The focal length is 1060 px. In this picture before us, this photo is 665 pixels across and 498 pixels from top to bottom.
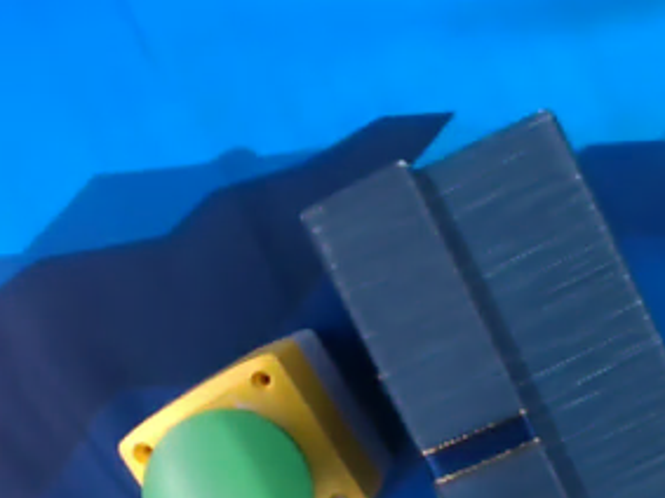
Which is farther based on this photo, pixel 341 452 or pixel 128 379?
pixel 128 379

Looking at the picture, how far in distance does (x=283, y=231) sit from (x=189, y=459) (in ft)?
0.381

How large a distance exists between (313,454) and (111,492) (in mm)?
131

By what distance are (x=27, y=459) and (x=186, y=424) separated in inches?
5.49

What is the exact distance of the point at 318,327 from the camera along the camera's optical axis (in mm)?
450

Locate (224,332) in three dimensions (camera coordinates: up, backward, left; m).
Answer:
(-0.036, -0.459, 0.046)

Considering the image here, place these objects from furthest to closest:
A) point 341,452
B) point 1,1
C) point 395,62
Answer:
point 1,1 > point 395,62 > point 341,452

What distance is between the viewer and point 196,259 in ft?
1.504

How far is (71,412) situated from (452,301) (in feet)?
0.808

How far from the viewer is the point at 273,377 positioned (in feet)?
1.277

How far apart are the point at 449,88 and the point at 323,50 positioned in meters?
0.054

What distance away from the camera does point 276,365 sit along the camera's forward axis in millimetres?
389

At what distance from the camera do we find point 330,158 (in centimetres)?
44.2

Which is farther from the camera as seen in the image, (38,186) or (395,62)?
(38,186)

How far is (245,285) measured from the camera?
45.5 centimetres

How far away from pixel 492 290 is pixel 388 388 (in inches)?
1.55

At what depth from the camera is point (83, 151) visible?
0.464 meters

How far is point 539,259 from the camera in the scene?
0.938 feet

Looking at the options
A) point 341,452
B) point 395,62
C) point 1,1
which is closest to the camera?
point 341,452

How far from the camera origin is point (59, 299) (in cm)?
47.3

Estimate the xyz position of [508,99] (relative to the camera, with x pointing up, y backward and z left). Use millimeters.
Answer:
(60, -425, -71)

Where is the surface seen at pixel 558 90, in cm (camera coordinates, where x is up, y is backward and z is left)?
(6.3, -42.1, -9.0)

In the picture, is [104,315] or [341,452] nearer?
[341,452]
